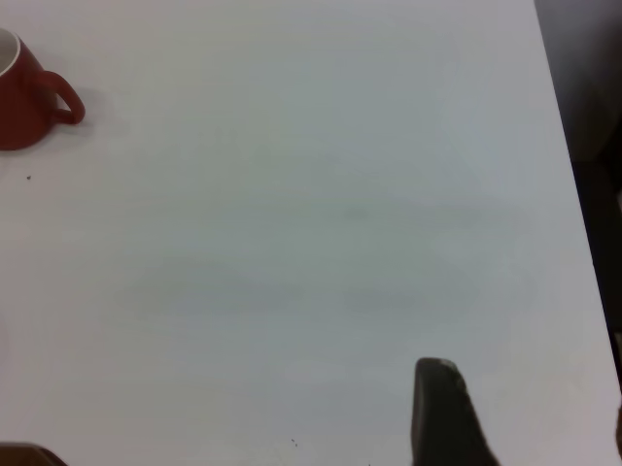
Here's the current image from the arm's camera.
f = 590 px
When pixel 247,81 and pixel 484,409 are compared by camera distance, the farther is pixel 247,81.
From the camera's viewpoint, the farther of pixel 526,102 and pixel 47,329 is pixel 526,102.
Judging by eye, pixel 382,414 is 46.5 cm from the camera.
Between pixel 393,56 and pixel 18,437, the lens is nearest to pixel 18,437.
Taking depth into account, pixel 526,102 and pixel 47,329 are 51.0 cm apart.
The vector from pixel 382,414 to pixel 247,81 has a length of 37.2 cm.
